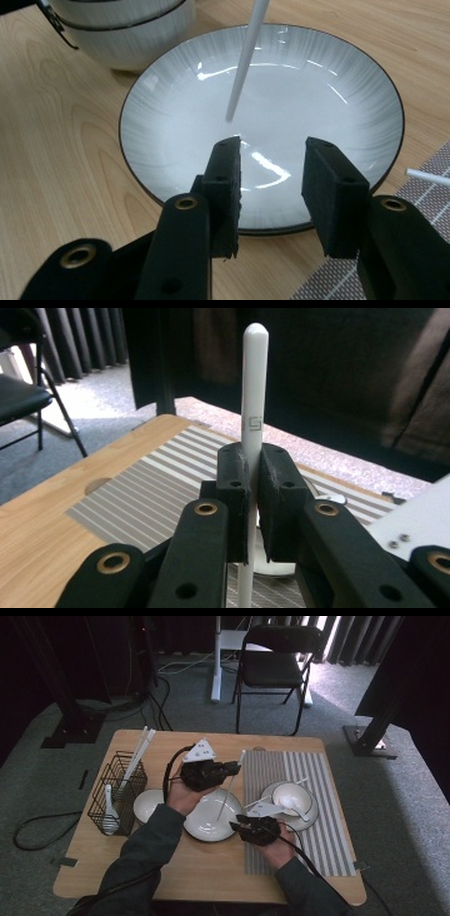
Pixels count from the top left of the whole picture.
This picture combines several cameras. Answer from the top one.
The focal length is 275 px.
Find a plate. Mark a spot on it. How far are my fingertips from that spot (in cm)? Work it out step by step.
Where the fingertips would meet: pixel (266, 164), depth ≈ 11.2 cm
Plate: pixel (168, 124), depth ≈ 20.2 cm
Ahead = object depth - fingertip depth = 20.2 - 11.2 = 9.0 cm
Right of the fingertips ≈ -6.6 cm
Down from the fingertips ≈ -2.4 cm
Distance = √(ahead² + right² + down²) = √(9.0² + (-6.6)² + (-2.4)²) = 11.4 cm
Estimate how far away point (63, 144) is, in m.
0.219
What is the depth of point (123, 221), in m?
0.175
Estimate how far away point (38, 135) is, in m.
0.226
